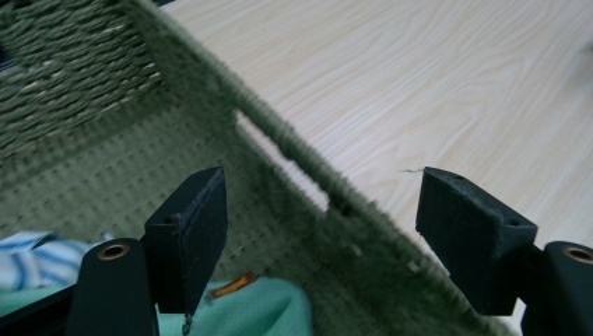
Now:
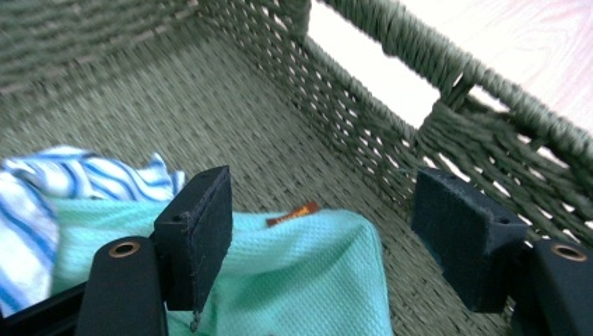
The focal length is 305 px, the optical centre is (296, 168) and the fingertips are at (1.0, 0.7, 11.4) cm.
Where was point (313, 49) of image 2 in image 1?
[243, 136]
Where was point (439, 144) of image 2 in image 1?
[339, 233]
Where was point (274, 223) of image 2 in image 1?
[217, 294]
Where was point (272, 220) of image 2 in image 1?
[216, 291]
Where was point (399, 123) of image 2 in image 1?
[312, 208]
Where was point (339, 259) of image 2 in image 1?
[271, 328]
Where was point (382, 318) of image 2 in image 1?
out of view
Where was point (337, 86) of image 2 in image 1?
[264, 168]
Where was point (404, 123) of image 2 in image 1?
[316, 208]
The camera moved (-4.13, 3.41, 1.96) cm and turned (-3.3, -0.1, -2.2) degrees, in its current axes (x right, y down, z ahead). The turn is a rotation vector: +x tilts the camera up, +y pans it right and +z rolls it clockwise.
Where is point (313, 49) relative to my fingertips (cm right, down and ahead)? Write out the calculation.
In image 1: (243, 136)
Lens distortion: small
Without the rotation = (243, 136) rotated by (3.3, 0.1, 2.2) degrees = (245, 116)
Shift in x = 245 - 313 = -68 px
Pixels from centre = 245 - 296 = -51 px
Depth = (focal length × move right - pixels from centre × move ahead) / shift = (305 × (-4.13) - (-51) × 1.96) / (-68) = (-1259.65 - (-99.96)) / (-68) = -1159.69 / (-68) = 17.1 cm
Right of the camera = (x - centre x) × depth / focal length = (313 - 296) × 17.1 / 305 = 1.0 cm
Down from the camera = (y - centre y) × depth / focal length = (49 - 168) × 17.1 / 305 = -6.7 cm
From the fingertips = (right, down, depth) - fingertips = (1.0, -6.7, 17.1) - (1.0, 0.7, 11.4) = (0.0, -7.4, 5.7) cm
Between the fingers? no
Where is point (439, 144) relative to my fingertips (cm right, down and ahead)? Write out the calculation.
In image 1: (339, 233)
Lens distortion: small
Without the rotation = (339, 233) rotated by (3.3, 0.1, 2.2) degrees = (337, 216)
Shift in x = 337 - 439 = -102 px
Pixels from centre = 337 - 296 = 41 px
Depth = (focal length × move right - pixels from centre × move ahead) / shift = (305 × (-4.13) - 41 × 1.96) / (-102) = (-1259.65 - 80.36) / (-102) = -1340.01 / (-102) = 13.1 cm
Right of the camera = (x - centre x) × depth / focal length = (439 - 296) × 13.1 / 305 = 6.1 cm
Down from the camera = (y - centre y) × depth / focal length = (144 - 168) × 13.1 / 305 = -1.0 cm
From the fingertips = (right, down, depth) - fingertips = (6.1, -1.0, 13.1) - (1.0, 0.7, 11.4) = (5.1, -1.7, 1.7) cm
Between the fingers? no
